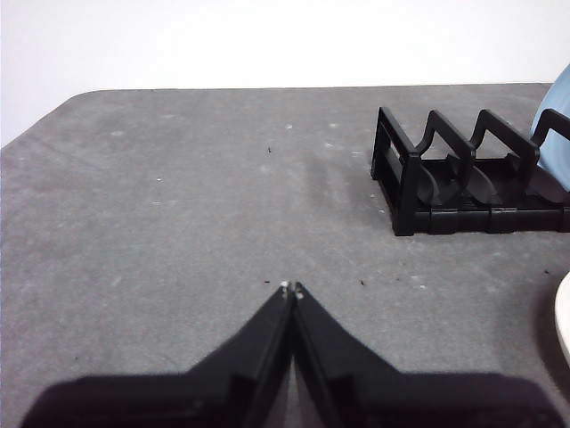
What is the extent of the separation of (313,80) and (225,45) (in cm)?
16.7

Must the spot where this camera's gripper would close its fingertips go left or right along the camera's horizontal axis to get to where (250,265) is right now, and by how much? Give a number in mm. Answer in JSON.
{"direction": "left", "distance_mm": 33}

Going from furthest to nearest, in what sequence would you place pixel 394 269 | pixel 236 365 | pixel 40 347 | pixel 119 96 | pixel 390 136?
1. pixel 119 96
2. pixel 390 136
3. pixel 394 269
4. pixel 40 347
5. pixel 236 365

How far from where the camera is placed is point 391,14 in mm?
699

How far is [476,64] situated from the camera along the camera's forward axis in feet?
2.458

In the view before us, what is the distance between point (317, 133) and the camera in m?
0.559

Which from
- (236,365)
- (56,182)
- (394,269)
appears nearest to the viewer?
(236,365)

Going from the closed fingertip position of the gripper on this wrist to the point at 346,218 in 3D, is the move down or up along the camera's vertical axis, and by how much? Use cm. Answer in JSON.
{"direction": "up", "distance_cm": 2.3}

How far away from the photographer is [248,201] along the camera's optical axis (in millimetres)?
406

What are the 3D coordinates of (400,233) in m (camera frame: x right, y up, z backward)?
(0.096, -0.016, -0.358)

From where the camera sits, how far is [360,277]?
31.4 centimetres

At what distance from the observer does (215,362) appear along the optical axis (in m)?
0.082

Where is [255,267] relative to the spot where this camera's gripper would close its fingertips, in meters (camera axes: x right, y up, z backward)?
(-0.029, -0.016, -0.189)

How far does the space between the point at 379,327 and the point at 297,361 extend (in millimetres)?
175

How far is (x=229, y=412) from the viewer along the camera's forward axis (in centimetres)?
5.4

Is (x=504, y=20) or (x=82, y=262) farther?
(x=504, y=20)

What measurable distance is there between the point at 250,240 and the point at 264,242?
0.53 inches

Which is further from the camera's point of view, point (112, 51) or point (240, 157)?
point (112, 51)

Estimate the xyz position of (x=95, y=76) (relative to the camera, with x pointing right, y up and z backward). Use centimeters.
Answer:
(-34.7, 24.5, -72.1)

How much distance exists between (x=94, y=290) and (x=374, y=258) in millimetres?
217

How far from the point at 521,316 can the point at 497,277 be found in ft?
0.132

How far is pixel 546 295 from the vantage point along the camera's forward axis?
0.297 metres

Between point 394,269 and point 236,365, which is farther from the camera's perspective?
point 394,269

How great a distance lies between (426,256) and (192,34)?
573mm

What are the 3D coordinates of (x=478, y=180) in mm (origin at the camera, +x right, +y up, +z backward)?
(180, 33, -391)

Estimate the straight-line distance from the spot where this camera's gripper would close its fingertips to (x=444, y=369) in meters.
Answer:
0.160

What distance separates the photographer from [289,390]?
233 mm
